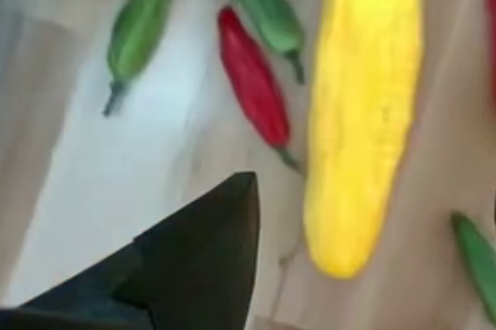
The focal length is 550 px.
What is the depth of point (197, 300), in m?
0.07
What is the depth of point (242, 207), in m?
0.09
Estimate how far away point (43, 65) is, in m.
0.21
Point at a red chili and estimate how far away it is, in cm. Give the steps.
Position in the image: (259, 97)
Opposite edges: (220, 11), (291, 166)
Size in pixels = sqrt((291 - 220)^2 + (166 - 11)^2) = 170 px
True size: about 6.5 cm
Distance = focal length * true size / size in pixels = 550 * 6.5 / 170 = 21.0 cm
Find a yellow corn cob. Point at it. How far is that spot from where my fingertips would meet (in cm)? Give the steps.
Where the fingertips would meet: pixel (377, 201), depth: about 11.0 cm
Yellow corn cob: pixel (368, 38), depth: about 18.1 cm
Ahead = object depth - fingertip depth = 18.1 - 11.0 = 7.1 cm
Right of the fingertips: about 0.3 cm
Down from the fingertips: about -4.1 cm
Distance = sqrt(ahead^2 + right^2 + down^2) = sqrt(7.1^2 + 0.3^2 + (-4.1)^2) = 8.2 cm
